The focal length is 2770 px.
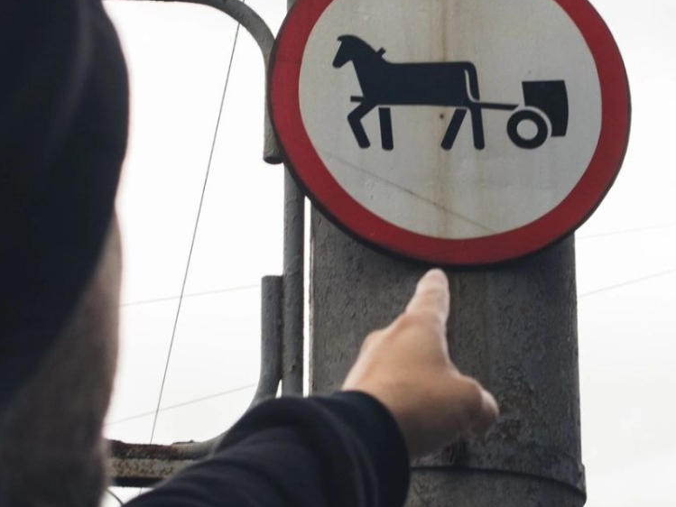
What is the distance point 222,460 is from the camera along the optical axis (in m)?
1.67

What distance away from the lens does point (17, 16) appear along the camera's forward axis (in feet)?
3.98

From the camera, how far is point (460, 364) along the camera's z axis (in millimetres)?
4264

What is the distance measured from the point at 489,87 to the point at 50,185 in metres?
3.45

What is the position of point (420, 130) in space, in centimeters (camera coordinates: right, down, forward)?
(14, -20, 457)

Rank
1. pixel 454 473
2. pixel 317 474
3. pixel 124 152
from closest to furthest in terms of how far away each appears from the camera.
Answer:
pixel 124 152 < pixel 317 474 < pixel 454 473

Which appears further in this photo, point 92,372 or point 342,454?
point 342,454

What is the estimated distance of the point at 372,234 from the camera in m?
4.44

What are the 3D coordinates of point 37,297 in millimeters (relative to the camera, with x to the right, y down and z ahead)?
(-129, 19, 1190)

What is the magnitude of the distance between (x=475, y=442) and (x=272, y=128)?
0.77 m

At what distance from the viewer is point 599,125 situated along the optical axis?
4789 mm

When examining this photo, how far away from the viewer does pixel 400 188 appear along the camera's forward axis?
4.56m

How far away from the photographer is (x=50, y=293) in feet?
3.95

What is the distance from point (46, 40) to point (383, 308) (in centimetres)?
315

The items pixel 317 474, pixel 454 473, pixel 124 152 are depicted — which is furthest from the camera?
pixel 454 473

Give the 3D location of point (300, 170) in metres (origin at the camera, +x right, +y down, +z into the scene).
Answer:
(-0.06, -0.14, 4.61)

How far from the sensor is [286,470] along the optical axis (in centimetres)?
163

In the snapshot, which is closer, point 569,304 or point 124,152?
point 124,152

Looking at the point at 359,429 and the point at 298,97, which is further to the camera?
the point at 298,97

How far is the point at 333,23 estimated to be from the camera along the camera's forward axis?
15.6 feet

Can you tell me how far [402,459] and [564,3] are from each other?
3188 millimetres

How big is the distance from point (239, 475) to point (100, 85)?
39 centimetres

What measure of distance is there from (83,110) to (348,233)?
10.5 ft
